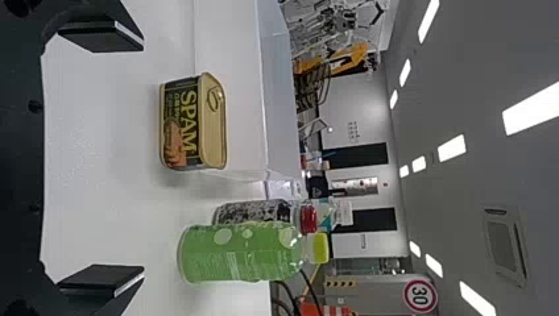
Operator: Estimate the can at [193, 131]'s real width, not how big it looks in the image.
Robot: ~71 mm
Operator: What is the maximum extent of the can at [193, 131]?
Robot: ~101 mm
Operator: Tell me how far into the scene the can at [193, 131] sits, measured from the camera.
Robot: ~299 mm
